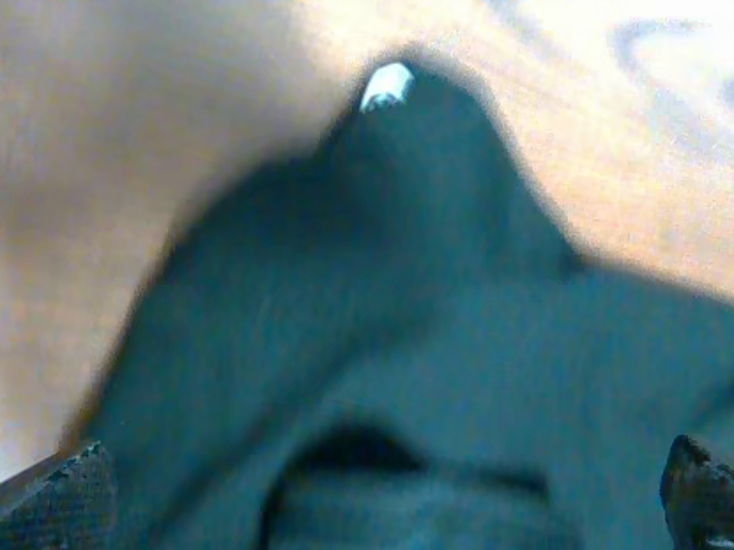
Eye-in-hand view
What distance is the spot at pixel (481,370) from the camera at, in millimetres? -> 256
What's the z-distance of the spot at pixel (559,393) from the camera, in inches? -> 11
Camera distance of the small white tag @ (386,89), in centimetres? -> 25
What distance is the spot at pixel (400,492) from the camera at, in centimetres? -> 22
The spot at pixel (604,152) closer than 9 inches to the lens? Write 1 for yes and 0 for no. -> 0
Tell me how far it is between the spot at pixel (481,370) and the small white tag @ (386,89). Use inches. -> 5
